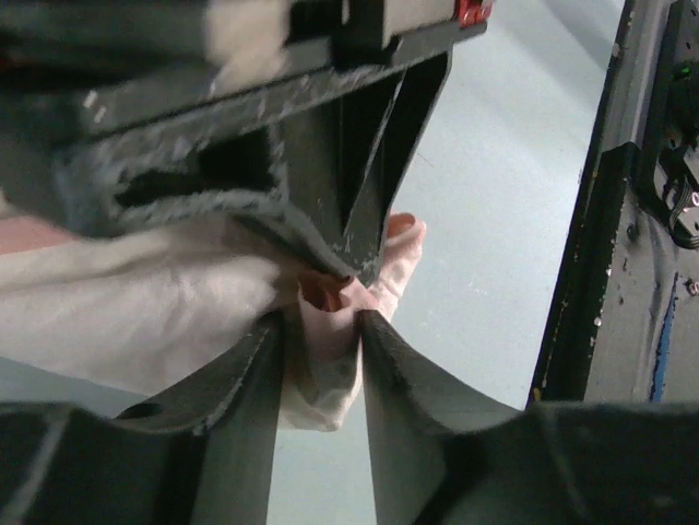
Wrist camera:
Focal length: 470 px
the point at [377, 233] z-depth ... 15.1 cm
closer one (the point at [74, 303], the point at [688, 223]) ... the point at [74, 303]
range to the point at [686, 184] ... 31.6 cm
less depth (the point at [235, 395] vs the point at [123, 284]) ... the point at [235, 395]
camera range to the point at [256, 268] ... 13.3 cm
